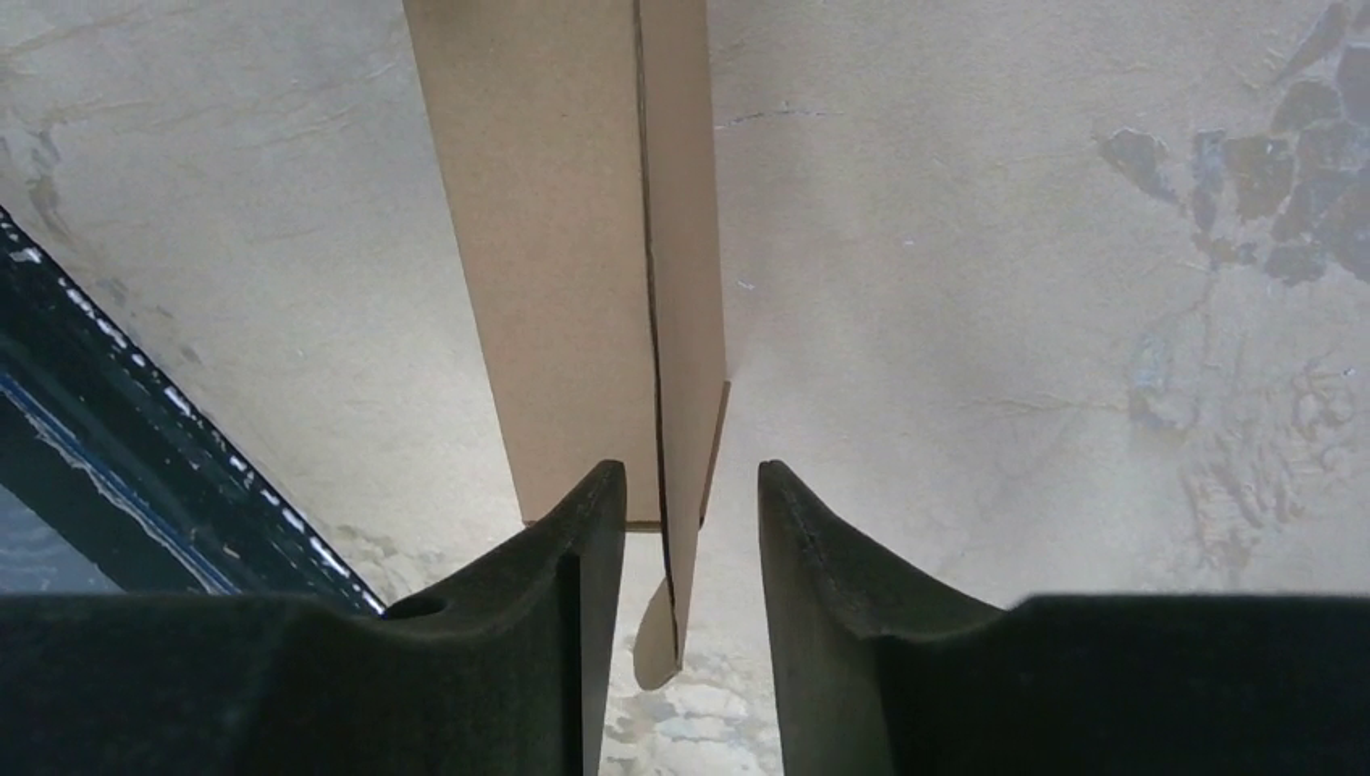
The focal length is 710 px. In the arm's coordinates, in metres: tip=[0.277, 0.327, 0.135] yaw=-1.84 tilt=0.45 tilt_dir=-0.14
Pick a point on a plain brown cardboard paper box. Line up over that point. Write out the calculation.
Plain brown cardboard paper box: at (563, 81)
Going straight down, the gripper lands at: (712, 311)
Gap right in the image ≈ -0.028 m
Gap up in the image ≈ 0.074 m
Image right, in the arm's axes = (cos(yaw), sin(yaw)) = (cos(-1.84), sin(-1.84)) = (-0.266, -0.964)
Image up, in the arm's axes = (-sin(yaw), cos(yaw)) = (0.964, -0.266)
Move = gap right × image right + gap up × image up = -0.028 × (-0.266, -0.964) + 0.074 × (0.964, -0.266) = (0.079, 0.007) m
Goal = tip + move = (0.277, 0.327) + (0.079, 0.007) = (0.356, 0.334) m
Length of the move = √(0.079² + 0.007²) = 0.079 m
Lined up before moving (within 0.02 m)? 0.079 ≥ 0.02, so no
